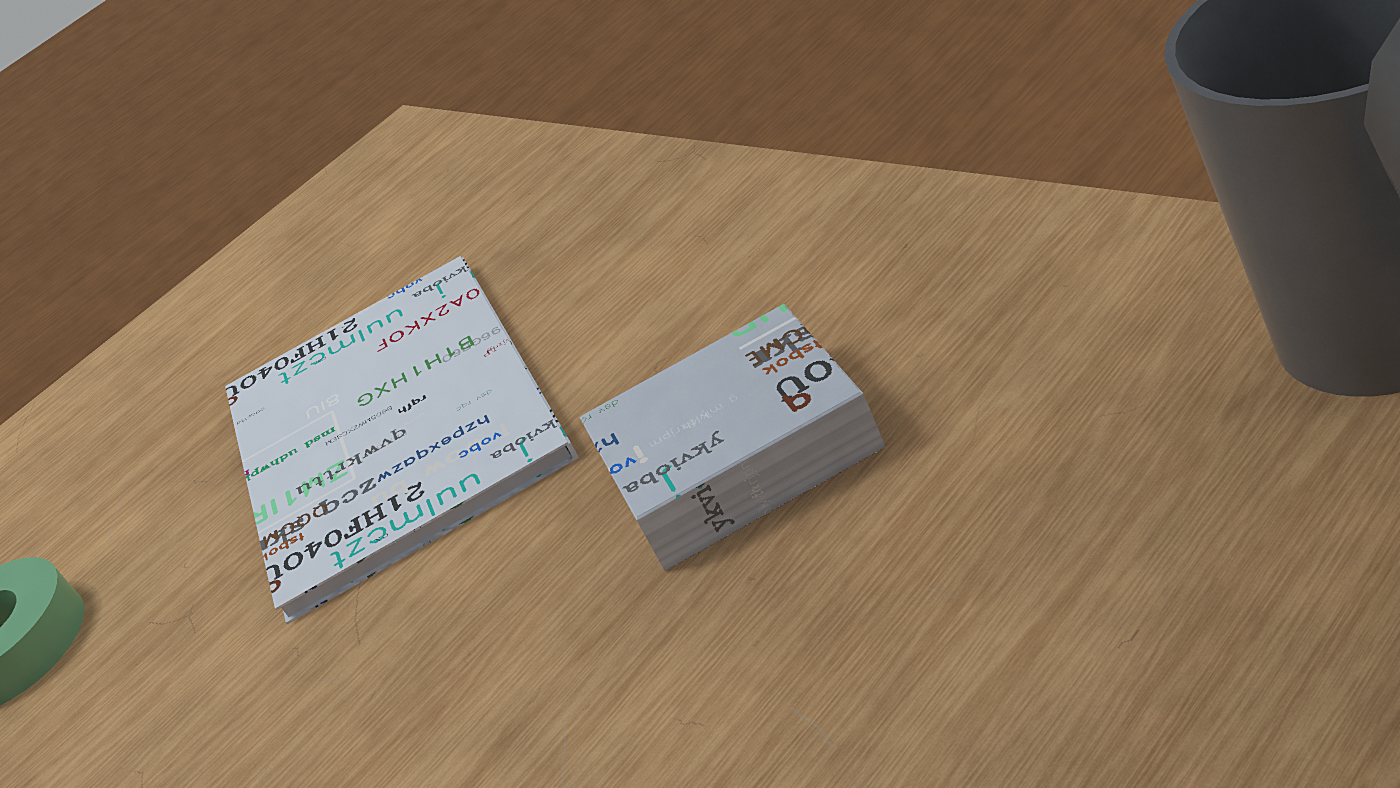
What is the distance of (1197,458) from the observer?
0.491m

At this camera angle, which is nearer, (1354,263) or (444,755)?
(1354,263)

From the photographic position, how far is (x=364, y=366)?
0.713 metres

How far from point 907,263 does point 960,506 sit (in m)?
0.146

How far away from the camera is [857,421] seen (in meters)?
0.540

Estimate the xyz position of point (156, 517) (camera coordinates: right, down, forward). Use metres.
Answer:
(-0.238, 0.054, 0.699)

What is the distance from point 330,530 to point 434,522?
0.153 ft

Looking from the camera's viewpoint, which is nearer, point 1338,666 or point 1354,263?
point 1338,666

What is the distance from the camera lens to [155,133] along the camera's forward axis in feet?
12.243

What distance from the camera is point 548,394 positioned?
656 millimetres

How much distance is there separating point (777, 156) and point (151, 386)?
33.3 centimetres

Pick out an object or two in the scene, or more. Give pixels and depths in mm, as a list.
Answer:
- box (731,434): 545 mm

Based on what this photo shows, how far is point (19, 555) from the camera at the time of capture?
0.719m

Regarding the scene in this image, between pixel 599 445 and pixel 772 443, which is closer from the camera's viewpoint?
pixel 772 443

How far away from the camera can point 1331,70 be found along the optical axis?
0.487 metres

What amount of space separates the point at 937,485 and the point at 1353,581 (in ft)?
0.449

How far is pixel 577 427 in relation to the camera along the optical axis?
2.067 feet

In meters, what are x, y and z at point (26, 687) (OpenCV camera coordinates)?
(-0.267, 0.116, 0.635)
